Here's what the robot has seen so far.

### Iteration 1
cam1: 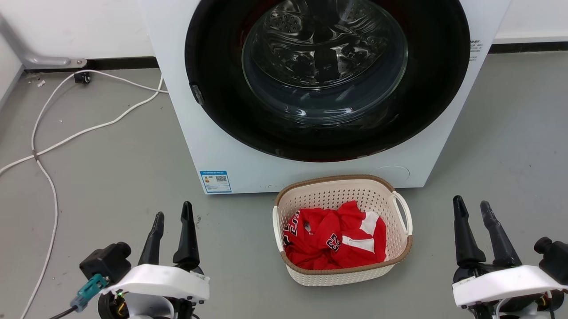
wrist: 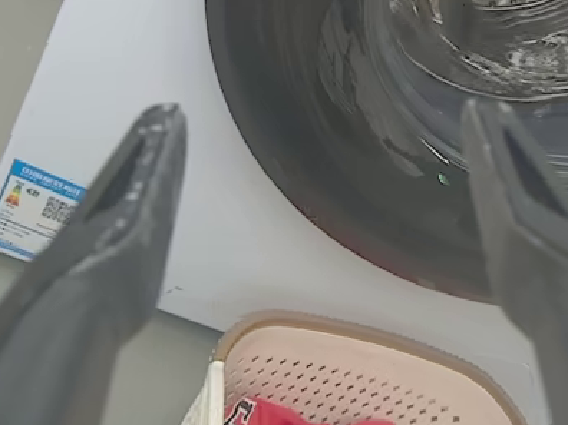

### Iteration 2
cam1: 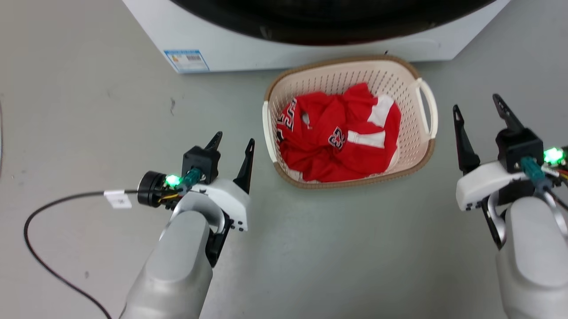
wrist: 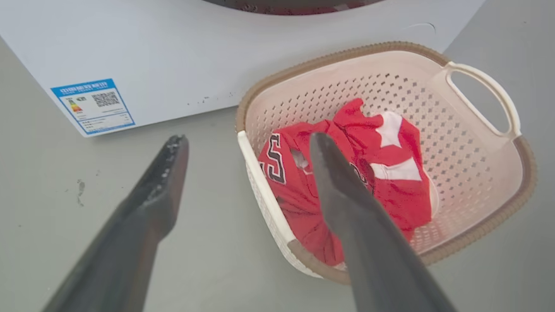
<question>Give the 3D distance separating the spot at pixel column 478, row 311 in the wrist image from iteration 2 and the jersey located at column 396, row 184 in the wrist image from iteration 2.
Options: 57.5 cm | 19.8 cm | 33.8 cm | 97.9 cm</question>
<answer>19.8 cm</answer>
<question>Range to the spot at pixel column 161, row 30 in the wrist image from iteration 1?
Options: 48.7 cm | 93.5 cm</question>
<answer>48.7 cm</answer>
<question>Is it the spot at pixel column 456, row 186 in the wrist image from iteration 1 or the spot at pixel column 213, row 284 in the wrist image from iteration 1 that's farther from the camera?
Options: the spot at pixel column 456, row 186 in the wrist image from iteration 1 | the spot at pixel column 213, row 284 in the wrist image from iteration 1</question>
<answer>the spot at pixel column 213, row 284 in the wrist image from iteration 1</answer>
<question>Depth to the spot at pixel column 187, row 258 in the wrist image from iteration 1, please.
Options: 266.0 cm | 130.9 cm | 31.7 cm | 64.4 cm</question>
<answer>64.4 cm</answer>
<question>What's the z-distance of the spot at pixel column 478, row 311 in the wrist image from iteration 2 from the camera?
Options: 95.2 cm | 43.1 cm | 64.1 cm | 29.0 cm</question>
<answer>43.1 cm</answer>
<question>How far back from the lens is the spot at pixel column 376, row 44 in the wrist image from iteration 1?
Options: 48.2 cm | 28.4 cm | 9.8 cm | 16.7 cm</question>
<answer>48.2 cm</answer>
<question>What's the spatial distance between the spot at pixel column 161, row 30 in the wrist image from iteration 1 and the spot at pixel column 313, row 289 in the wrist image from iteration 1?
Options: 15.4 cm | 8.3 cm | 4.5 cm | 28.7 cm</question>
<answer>28.7 cm</answer>
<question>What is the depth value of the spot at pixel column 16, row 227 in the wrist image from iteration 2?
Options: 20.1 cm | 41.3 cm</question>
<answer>41.3 cm</answer>
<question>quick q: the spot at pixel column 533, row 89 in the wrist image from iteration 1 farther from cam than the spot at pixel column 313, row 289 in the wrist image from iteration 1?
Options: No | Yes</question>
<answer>No</answer>
